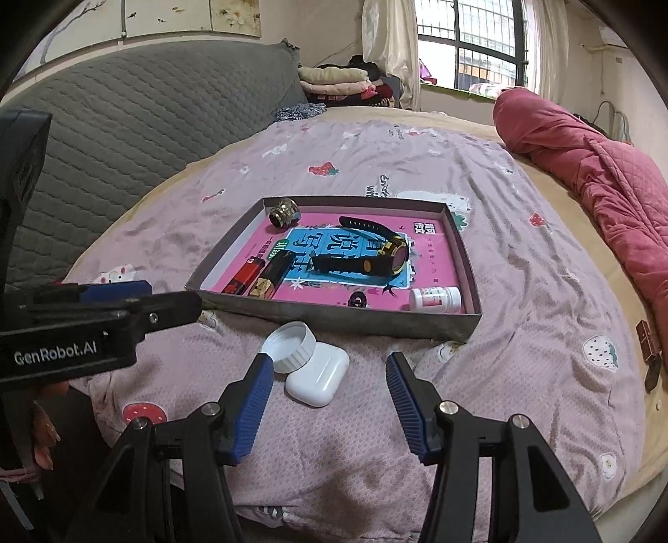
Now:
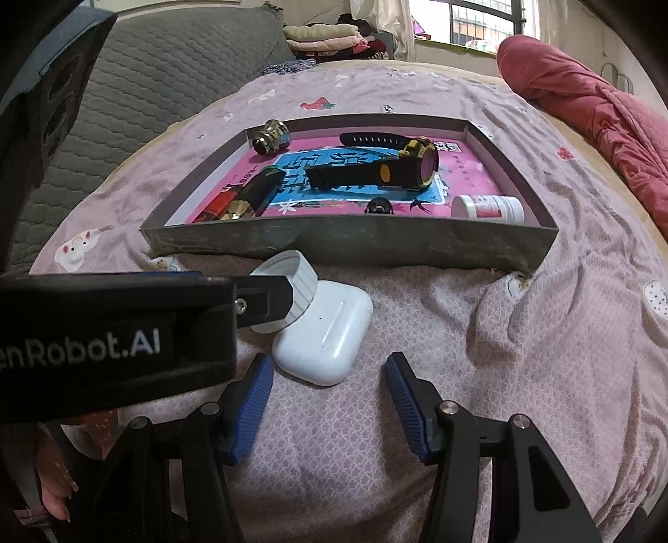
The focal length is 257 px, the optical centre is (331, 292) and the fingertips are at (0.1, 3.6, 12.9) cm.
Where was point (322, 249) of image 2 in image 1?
[320, 322]
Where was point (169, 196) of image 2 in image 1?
[205, 258]
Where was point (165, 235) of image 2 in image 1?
[208, 297]
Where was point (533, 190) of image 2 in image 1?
[474, 279]
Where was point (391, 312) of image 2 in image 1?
[360, 365]
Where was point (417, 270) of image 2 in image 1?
[380, 339]
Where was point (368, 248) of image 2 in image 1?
[349, 324]
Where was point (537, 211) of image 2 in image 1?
[473, 297]
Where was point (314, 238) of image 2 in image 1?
[314, 316]
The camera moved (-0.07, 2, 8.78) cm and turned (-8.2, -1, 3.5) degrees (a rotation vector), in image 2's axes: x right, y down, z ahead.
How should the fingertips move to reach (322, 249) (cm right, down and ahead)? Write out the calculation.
Same point in image 1: (320, 322)
Lens distortion: small
Without the rotation = (320, 322) rotated by (8.2, 1, -3.5) degrees = (325, 286)
Disparity in y = 286 − 249 = 37 px
Pixels from centre = 286 − 292 = -6 px
Depth = (focal length × move down − pixels from centre × move ahead) ÷ disparity = (257 × 2 − (-6) × 8.78) ÷ 37 = (514 − (-52.68)) ÷ 37 = 566.68 ÷ 37 = 15.3 cm
Right of the camera = (x − centre x) × depth ÷ focal length = (322 − 331) × 15.3 ÷ 257 = -0.5 cm
Down from the camera = (y − centre y) × depth ÷ focal length = (249 − 292) × 15.3 ÷ 257 = -2.6 cm
Offset = (right, down, depth) − fingertips = (-0.5, -2.6, 15.3) − (0.1, 3.6, 12.9) = (-0.6, -6.2, 2.4) cm
Is that point where the fingertips would close? no
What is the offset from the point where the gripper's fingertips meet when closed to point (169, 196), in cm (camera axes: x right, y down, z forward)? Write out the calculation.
Same point in image 1: (205, 258)
Lens distortion: too large to triangulate
Depth ≈ 19.7 cm
Right of the camera ≈ -15.5 cm
Down from the camera ≈ -9.2 cm
Offset = (right, down, depth) − fingertips = (-15.5, -9.2, 19.7) − (0.1, 3.6, 12.9) = (-15.6, -12.8, 6.8) cm
Is that point where the fingertips would close? no
